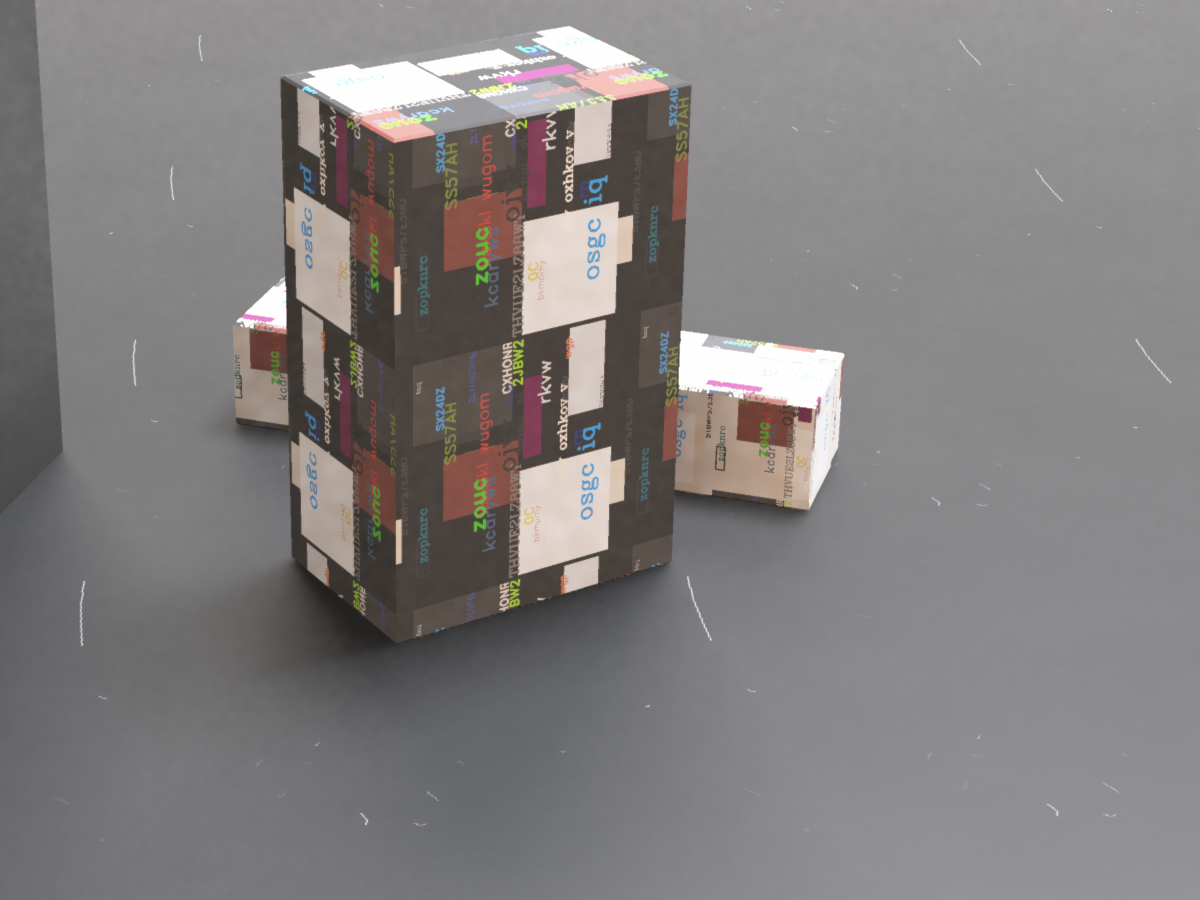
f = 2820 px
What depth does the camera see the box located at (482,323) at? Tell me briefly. Looks like 32.4 inches.
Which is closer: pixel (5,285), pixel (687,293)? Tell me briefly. Pixel (5,285) is closer to the camera.
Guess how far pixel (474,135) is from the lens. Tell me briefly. I'd say 31.3 inches.
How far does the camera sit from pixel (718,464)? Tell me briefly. About 37.0 inches from the camera.
